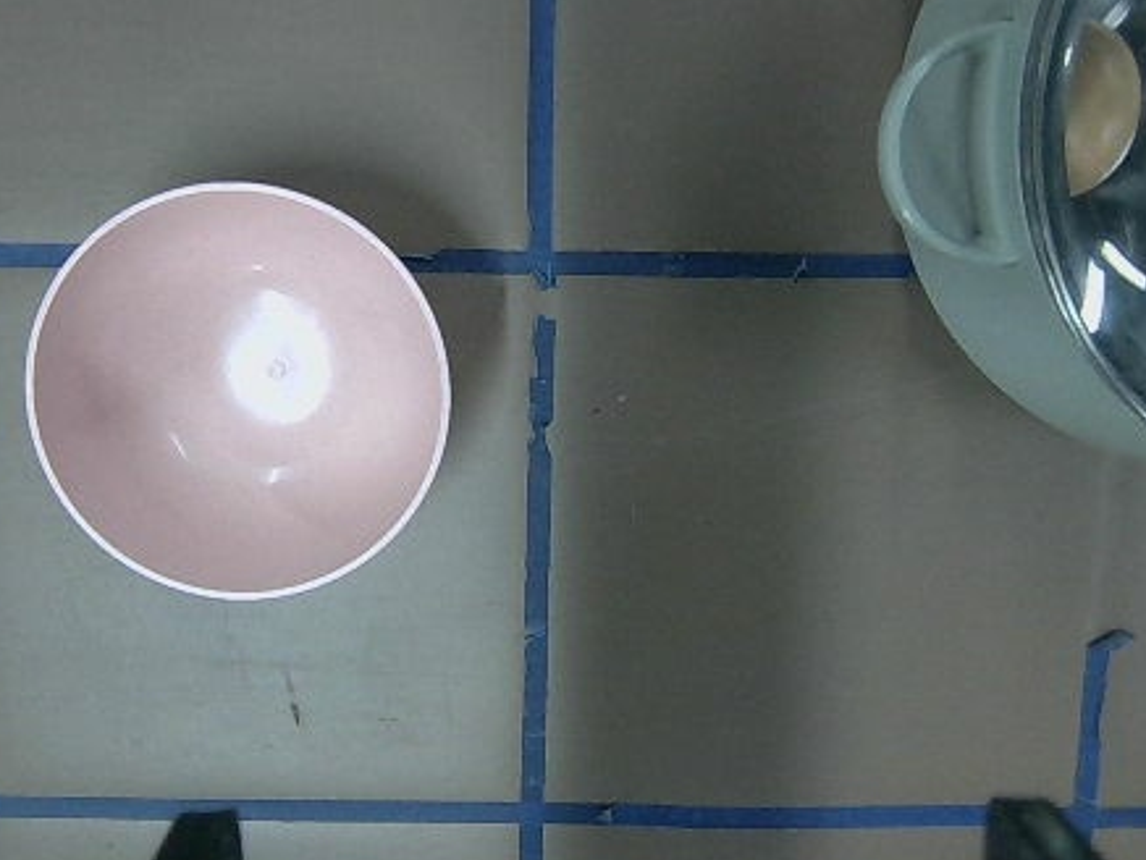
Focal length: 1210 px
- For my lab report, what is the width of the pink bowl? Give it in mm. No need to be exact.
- Around 148 mm across.
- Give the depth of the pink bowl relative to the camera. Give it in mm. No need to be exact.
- I'd say 488 mm.
